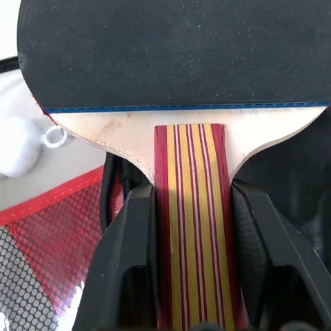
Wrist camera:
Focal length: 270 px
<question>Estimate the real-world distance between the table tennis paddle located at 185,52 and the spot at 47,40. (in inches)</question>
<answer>About 2.1 in apart.</answer>
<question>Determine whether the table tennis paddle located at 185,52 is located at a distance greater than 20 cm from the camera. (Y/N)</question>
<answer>N</answer>
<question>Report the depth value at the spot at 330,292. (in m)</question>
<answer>Close to 0.055 m.</answer>
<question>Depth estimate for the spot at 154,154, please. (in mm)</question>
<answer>Roughly 92 mm.</answer>
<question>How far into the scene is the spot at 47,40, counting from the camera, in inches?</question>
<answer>The depth is 4.1 in.</answer>
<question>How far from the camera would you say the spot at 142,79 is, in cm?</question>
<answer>Somewhere near 10.4 cm.</answer>
